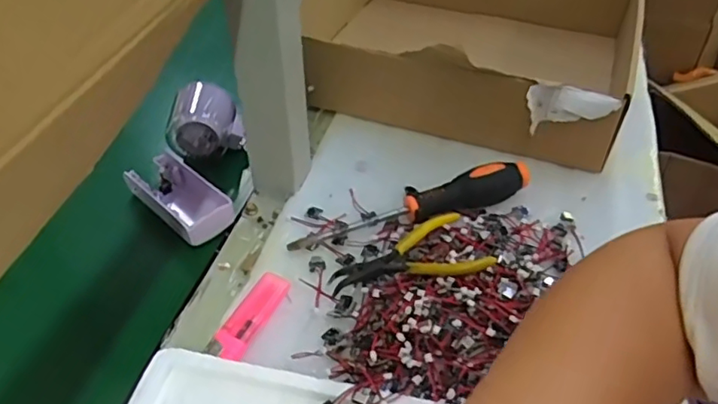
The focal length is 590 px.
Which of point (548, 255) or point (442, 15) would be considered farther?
point (442, 15)

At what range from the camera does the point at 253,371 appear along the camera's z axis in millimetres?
356

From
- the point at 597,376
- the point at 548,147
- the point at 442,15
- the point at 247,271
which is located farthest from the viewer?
the point at 442,15

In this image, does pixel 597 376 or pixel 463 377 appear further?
pixel 463 377

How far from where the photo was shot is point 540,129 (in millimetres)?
505

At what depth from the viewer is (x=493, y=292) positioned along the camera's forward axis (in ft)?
1.338

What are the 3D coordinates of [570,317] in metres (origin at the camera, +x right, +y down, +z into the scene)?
(0.107, 0.058, 0.295)

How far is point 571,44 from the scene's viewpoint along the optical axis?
0.712 m

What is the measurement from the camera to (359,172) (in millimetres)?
518

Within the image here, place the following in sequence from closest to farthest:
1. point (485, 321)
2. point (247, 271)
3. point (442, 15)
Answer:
point (485, 321) < point (247, 271) < point (442, 15)

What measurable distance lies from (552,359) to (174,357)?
224 mm

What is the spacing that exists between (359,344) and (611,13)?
0.508m

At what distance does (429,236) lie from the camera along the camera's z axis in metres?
0.458

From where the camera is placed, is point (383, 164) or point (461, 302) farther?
point (383, 164)

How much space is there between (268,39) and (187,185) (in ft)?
0.570

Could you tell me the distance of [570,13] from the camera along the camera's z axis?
2.252ft

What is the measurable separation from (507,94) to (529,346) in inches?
10.38

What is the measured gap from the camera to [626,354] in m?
0.270

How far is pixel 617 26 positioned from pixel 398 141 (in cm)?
32.5

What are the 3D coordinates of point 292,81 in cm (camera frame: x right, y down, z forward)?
(-5.0, -9.0, 43.8)

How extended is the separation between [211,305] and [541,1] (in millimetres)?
519

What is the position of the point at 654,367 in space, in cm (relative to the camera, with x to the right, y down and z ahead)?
(13.5, 7.5, 26.8)

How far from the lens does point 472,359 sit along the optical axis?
14.73 inches
